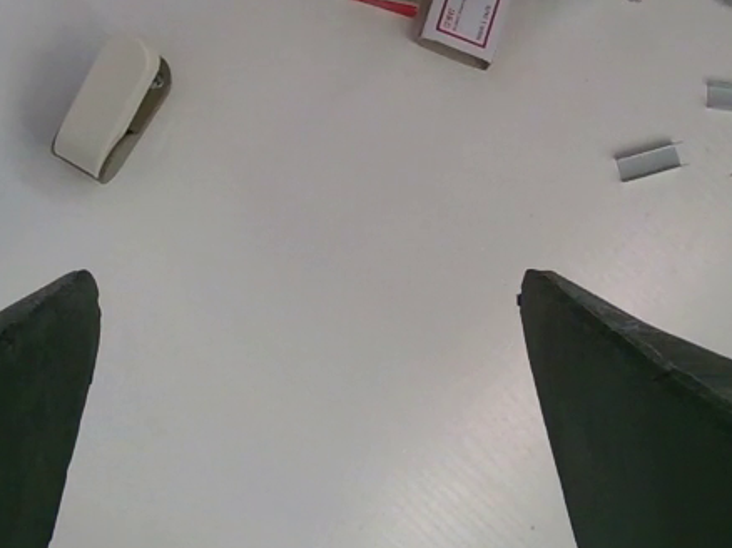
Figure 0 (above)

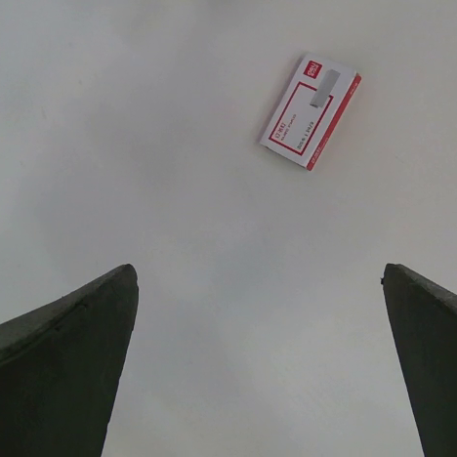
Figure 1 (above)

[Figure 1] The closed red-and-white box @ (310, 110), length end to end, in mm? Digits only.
69
